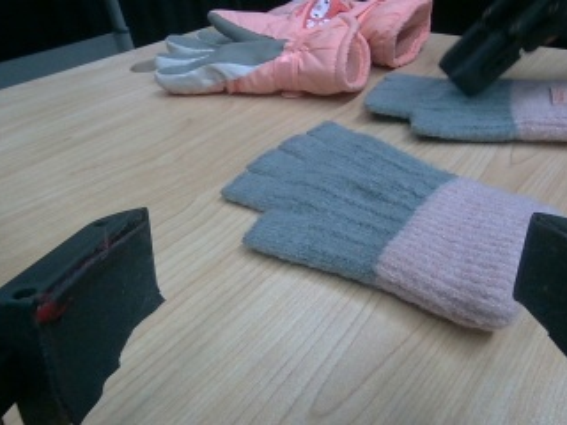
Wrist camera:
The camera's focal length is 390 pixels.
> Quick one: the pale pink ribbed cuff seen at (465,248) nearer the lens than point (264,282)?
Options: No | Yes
Yes
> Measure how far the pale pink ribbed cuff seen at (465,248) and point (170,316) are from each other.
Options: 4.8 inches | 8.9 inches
4.8 inches
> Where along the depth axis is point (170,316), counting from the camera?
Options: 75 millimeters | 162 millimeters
162 millimeters
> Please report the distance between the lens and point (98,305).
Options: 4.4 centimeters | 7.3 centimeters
7.3 centimeters
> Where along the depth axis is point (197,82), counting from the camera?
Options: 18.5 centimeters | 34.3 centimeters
34.3 centimeters
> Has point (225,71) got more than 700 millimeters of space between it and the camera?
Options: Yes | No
No
